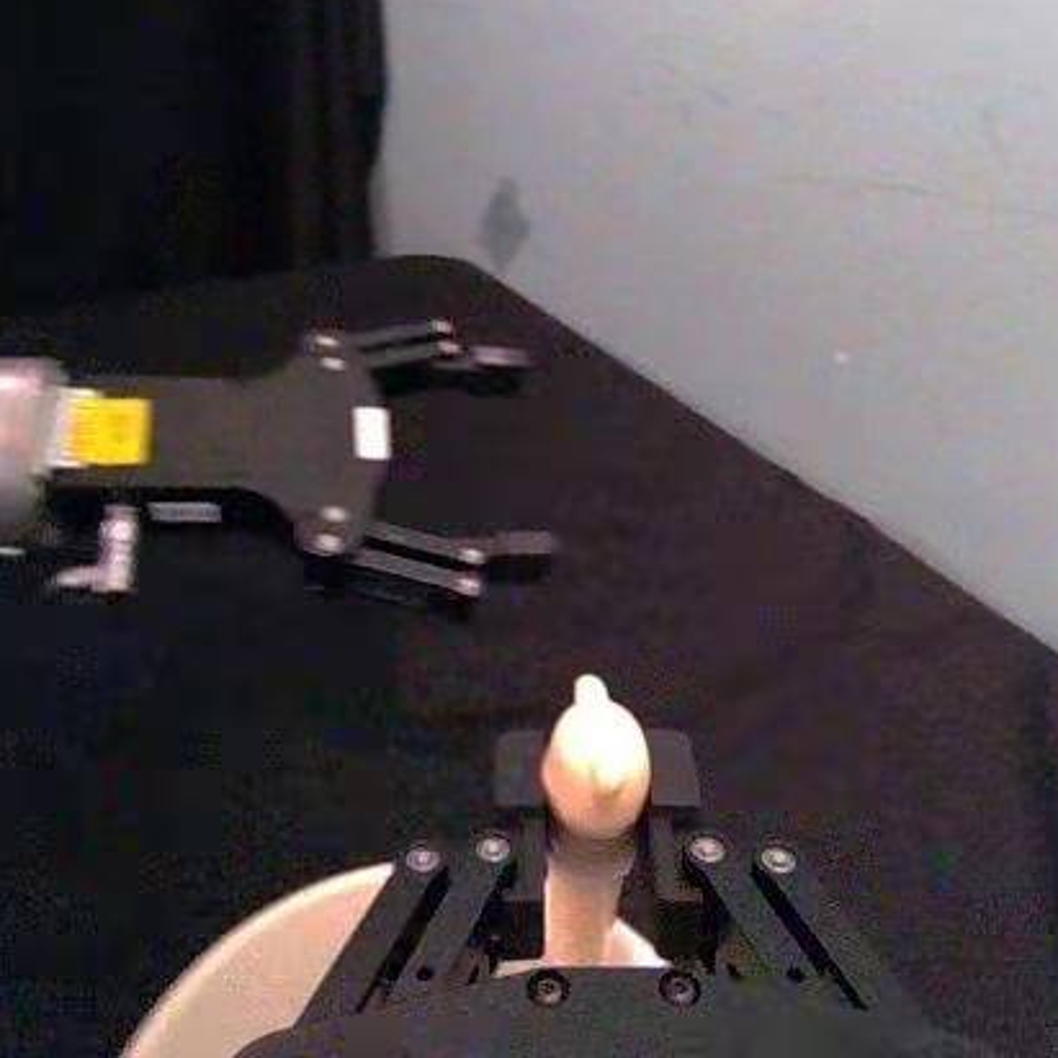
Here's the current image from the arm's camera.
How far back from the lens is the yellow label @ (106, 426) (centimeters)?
~29.6 cm.

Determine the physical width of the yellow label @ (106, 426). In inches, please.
~0.9 in.

